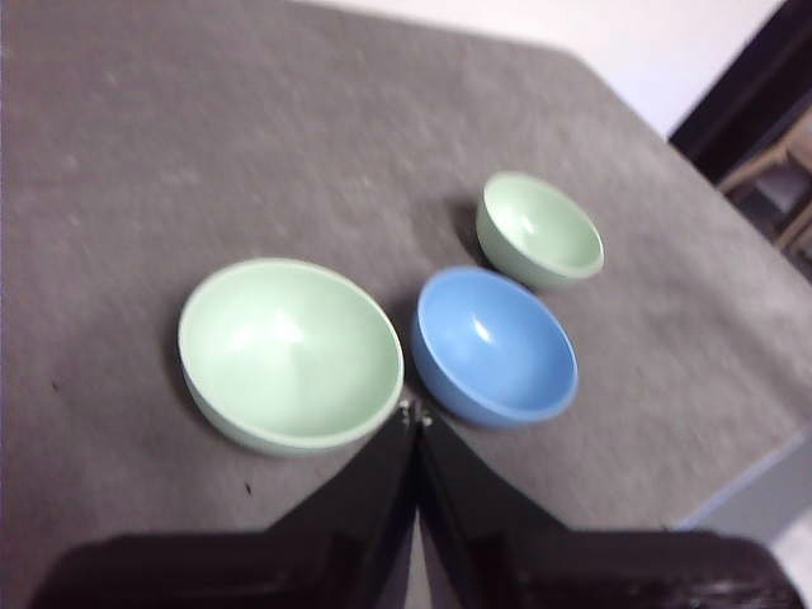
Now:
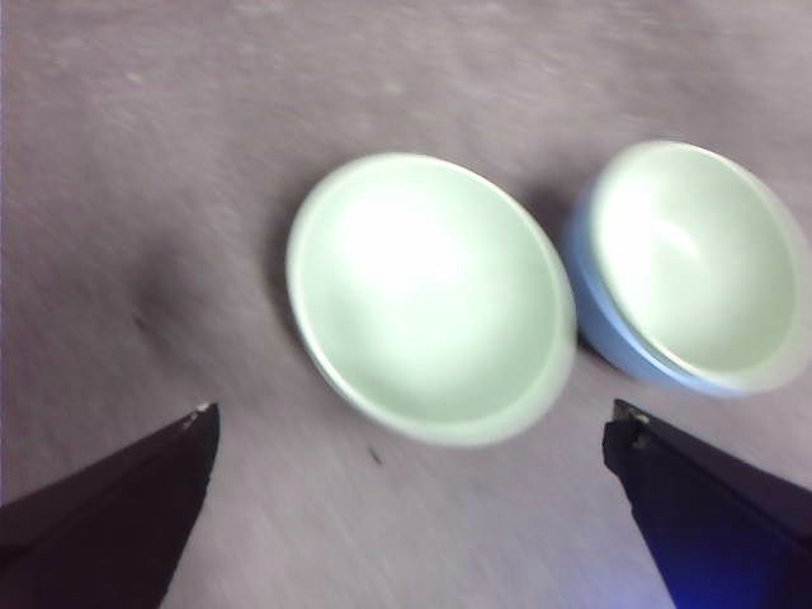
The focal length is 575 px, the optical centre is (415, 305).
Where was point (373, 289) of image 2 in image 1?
[253, 362]
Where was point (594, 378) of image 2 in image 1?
hidden
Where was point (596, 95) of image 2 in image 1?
[446, 238]
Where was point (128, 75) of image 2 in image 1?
[70, 219]
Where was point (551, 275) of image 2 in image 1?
[392, 342]
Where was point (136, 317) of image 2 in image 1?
[53, 381]
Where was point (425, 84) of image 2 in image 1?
[307, 228]
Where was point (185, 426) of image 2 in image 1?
on the gripper
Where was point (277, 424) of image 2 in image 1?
[163, 463]
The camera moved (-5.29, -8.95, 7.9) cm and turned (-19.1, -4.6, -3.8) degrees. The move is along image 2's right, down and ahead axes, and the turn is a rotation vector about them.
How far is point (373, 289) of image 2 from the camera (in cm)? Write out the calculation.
In image 1: (253, 362)
Lens distortion: small
Without the rotation = (253, 362) rotated by (19.1, 4.6, 3.8) degrees = (302, 159)
Shift in y = 159 - 289 = -130 px
Pixels from centre = 159 - 305 = -146 px
Depth = (focal length * move down - pixels from centre * move ahead) / shift = (575 * (-8.95) - (-146) * 7.9) / (-130) = (-5146.25 - (-1153.4)) / (-130) = -3992.85 / (-130) = 30.7 cm
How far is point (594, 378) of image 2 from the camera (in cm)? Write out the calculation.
In image 1: hidden, so can't triangulate
Depth by eye ≈ 35.1 cm
